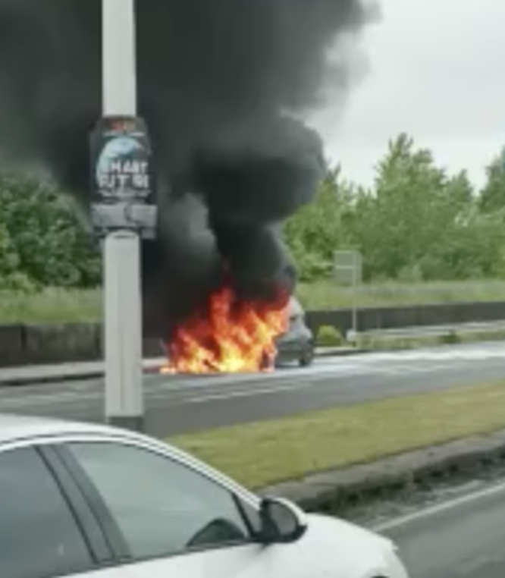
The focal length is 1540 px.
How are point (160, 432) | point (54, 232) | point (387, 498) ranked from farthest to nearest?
point (54, 232)
point (160, 432)
point (387, 498)

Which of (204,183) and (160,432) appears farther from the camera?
(204,183)

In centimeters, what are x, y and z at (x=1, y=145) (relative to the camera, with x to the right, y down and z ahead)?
(-551, -316, 3394)

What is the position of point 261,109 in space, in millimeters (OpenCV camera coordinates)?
(220, -4163, 35844)

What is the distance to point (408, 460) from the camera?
42.0ft

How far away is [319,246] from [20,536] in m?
70.7

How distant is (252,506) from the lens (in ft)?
16.2

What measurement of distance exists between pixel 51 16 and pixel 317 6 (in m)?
6.00

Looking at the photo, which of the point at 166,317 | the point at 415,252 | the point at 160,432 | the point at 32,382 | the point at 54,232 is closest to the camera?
the point at 160,432

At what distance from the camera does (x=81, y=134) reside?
34656 millimetres

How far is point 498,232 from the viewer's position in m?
79.6

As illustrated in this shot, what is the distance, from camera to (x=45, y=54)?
114 ft

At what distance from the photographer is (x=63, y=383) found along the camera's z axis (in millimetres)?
29375

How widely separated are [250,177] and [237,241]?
1530 mm

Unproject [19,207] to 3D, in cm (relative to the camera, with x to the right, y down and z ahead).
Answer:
(-810, -283, 5366)

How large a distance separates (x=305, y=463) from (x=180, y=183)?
2393cm

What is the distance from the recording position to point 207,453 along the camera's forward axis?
43.5ft

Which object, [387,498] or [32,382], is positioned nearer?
[387,498]

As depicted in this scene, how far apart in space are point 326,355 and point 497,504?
90.6ft

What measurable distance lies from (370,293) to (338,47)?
76.5 feet

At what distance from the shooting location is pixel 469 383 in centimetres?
2448

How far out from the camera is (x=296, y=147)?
118ft

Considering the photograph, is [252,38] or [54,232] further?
[54,232]
